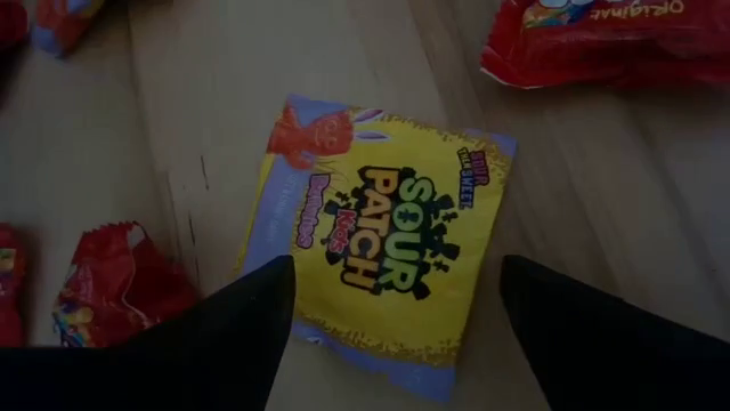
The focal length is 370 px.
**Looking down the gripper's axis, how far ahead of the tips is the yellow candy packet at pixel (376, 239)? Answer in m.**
About 0.006 meters.

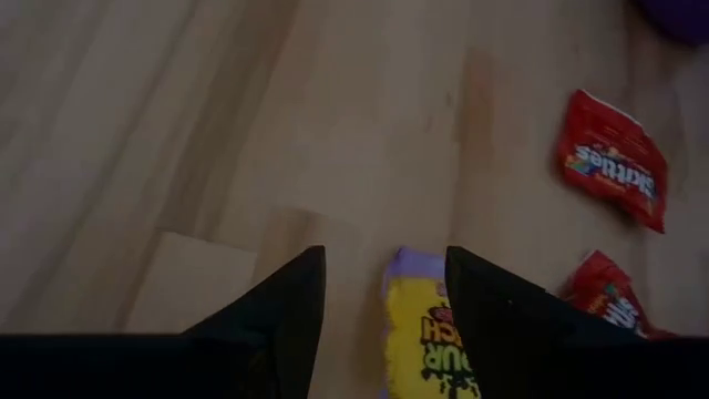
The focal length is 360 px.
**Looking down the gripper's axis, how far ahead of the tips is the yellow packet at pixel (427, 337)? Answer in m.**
About 0.028 meters.

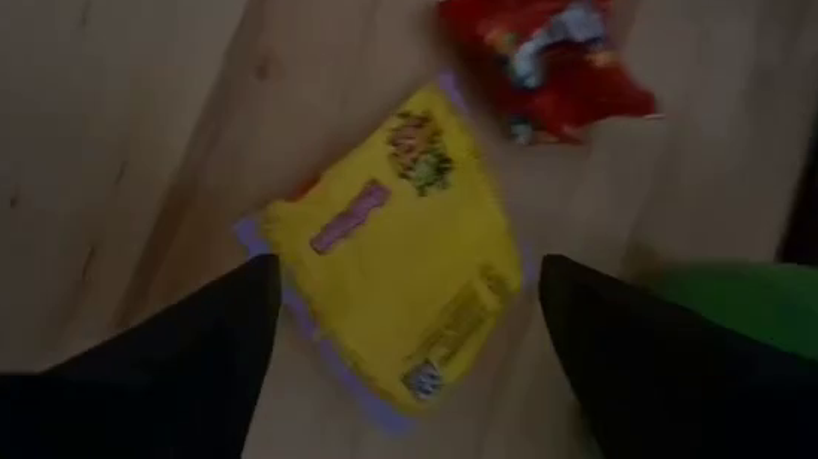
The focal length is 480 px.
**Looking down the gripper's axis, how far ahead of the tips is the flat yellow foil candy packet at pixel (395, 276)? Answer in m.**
About 0.019 meters.

